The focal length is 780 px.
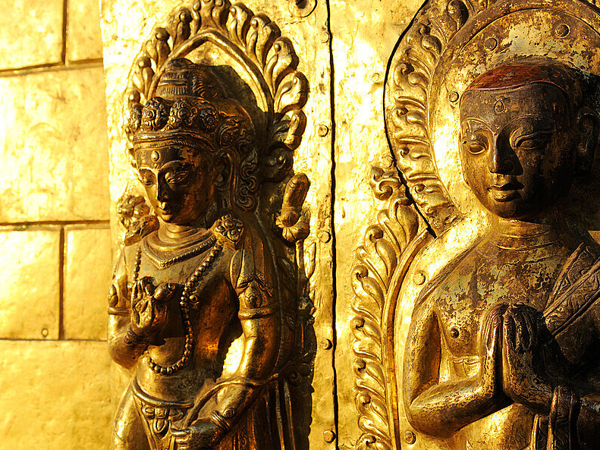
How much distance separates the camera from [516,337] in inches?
76.8

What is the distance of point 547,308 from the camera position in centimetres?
204

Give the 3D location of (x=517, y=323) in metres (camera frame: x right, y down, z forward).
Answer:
(0.55, 0.25, 1.96)

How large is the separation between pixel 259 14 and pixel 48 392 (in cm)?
163

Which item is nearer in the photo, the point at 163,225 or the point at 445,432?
the point at 445,432

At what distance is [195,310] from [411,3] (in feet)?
3.88

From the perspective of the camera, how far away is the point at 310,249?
2.51 m

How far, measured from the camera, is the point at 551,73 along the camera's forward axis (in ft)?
6.79

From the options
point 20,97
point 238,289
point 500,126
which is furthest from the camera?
point 20,97

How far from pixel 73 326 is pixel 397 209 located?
139 centimetres

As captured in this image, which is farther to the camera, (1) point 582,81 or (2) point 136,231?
(2) point 136,231

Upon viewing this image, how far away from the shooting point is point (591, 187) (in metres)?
2.16

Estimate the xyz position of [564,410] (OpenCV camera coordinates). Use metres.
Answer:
(0.65, 0.46, 1.91)

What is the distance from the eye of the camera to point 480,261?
2184 mm

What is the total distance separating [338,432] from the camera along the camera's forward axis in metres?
2.45

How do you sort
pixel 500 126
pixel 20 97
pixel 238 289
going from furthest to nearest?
pixel 20 97
pixel 238 289
pixel 500 126

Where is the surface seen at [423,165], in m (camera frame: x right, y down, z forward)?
(0.38, -0.18, 2.37)

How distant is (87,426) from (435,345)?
56.9 inches

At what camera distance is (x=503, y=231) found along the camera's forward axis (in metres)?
2.18

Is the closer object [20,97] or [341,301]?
[341,301]

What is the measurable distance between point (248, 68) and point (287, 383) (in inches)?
41.5

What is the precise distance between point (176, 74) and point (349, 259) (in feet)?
2.72

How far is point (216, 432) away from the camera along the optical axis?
2384 mm
